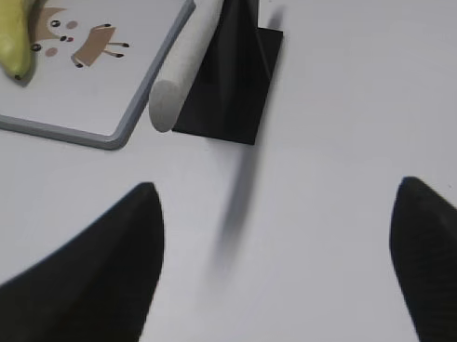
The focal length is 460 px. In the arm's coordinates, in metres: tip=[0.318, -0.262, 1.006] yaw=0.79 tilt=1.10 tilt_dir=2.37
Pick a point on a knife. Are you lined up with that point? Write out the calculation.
Knife: at (191, 68)
Where the gripper would land if lowered straight down: below the image
Offset right in the image ≈ -0.054 m
Offset up in the image ≈ 0.147 m
Image right, in the arm's axes = (cos(yaw), sin(yaw)) = (cos(0.79), sin(0.79)) = (0.704, 0.710)
Image up, in the arm's axes = (-sin(yaw), cos(yaw)) = (-0.710, 0.704)
Move = offset right * image right + offset up * image up = -0.054 * (0.704, 0.710) + 0.147 * (-0.710, 0.704) = (-0.142, 0.065) m
New position = tip + move = (0.318, -0.262) + (-0.142, 0.065) = (0.176, -0.197) m
Length of the move = sqrt((-0.142)^2 + 0.065^2) = 0.156 m
Lined up (within 0.02 m)? 0.156 >= 0.02, so no
